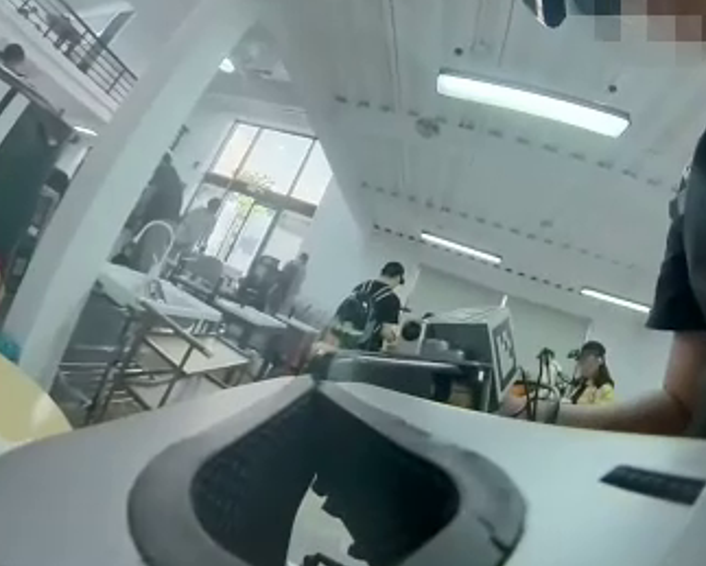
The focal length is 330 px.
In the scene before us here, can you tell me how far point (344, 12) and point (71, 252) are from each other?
2135 millimetres

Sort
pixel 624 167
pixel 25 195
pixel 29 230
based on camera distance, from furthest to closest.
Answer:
pixel 624 167
pixel 29 230
pixel 25 195

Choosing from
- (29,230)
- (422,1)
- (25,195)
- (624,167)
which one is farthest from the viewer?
(624,167)

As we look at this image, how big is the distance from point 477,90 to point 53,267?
91.27 inches

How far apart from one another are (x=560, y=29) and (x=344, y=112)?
1.973 metres

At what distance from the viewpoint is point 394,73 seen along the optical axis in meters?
2.194

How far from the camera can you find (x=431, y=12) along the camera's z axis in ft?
5.078

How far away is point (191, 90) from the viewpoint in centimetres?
125.2

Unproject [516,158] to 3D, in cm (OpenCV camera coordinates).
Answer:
(147.6, -104.3, 265.3)

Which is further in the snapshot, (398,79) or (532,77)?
(398,79)

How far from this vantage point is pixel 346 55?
2154 mm

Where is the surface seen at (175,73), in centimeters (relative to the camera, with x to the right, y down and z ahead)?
(-77.6, -89.9, 112.8)

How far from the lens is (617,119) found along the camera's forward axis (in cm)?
147.4

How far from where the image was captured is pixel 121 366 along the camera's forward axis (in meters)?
1.150

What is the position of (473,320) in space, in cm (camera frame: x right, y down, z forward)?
(10.0, 3.3, 27.6)

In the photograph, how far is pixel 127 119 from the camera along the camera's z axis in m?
1.109

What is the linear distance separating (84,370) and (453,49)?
113.14 inches

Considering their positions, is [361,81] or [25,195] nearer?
[25,195]

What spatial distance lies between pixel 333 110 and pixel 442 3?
1.579 metres

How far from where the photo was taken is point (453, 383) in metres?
0.256

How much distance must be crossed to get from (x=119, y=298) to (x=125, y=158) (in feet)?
1.941

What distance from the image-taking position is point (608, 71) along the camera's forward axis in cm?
147.7

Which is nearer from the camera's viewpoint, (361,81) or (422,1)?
(422,1)
